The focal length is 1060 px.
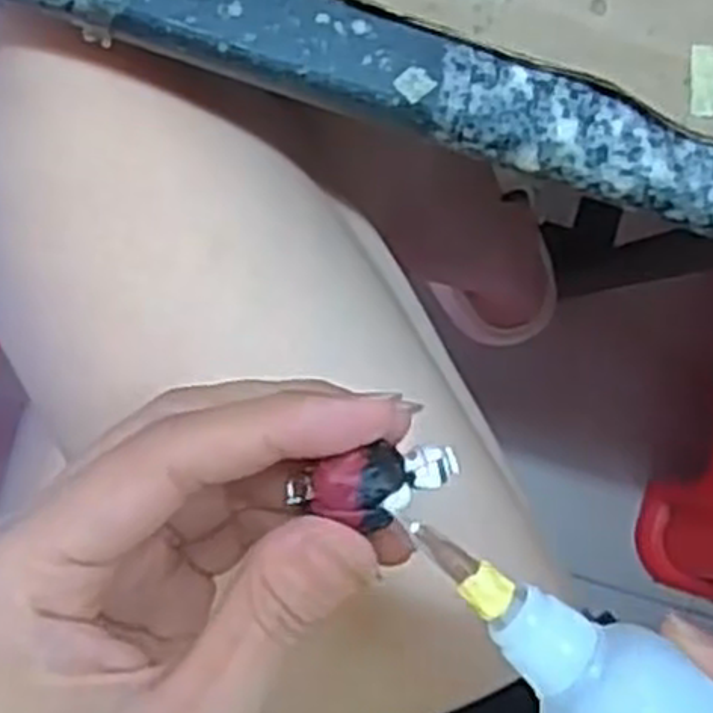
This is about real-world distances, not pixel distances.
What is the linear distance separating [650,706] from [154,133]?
19.1 centimetres

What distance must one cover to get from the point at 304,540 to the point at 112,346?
0.12 meters

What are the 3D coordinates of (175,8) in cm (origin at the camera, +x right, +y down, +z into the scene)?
(-4.6, -8.8, 25.9)

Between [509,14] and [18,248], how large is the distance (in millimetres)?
159

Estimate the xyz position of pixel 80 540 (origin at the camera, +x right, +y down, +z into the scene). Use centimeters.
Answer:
(-5.2, 3.3, 20.3)

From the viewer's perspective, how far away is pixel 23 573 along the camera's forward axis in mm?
200

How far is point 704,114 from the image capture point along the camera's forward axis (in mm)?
271

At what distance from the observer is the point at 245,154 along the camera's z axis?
0.31 m

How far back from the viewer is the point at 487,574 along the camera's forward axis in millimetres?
209

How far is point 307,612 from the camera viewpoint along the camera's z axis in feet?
0.69

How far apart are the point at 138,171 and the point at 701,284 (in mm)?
772

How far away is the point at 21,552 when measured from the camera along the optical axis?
0.20 metres

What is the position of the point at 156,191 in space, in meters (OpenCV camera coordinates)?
(-0.057, -0.047, 0.295)

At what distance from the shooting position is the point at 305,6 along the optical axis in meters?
0.26

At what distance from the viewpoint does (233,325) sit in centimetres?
30.0

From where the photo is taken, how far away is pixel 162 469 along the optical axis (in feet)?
0.67
